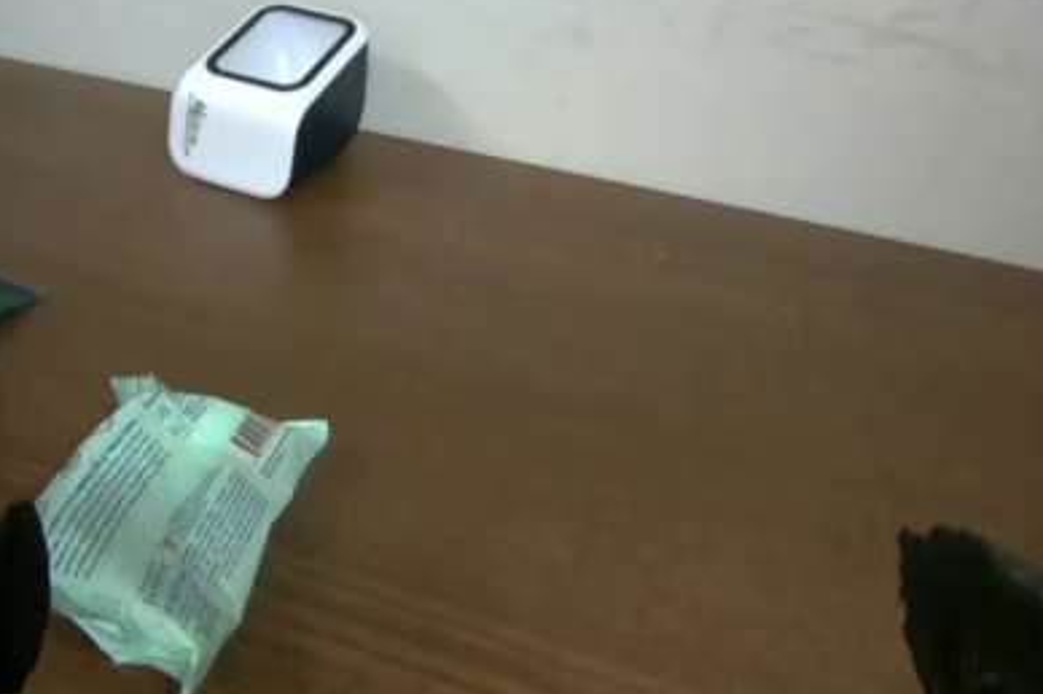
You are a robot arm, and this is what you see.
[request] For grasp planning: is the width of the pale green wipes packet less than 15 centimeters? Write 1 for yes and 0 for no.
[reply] 1
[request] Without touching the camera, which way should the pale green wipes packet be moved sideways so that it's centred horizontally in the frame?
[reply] right
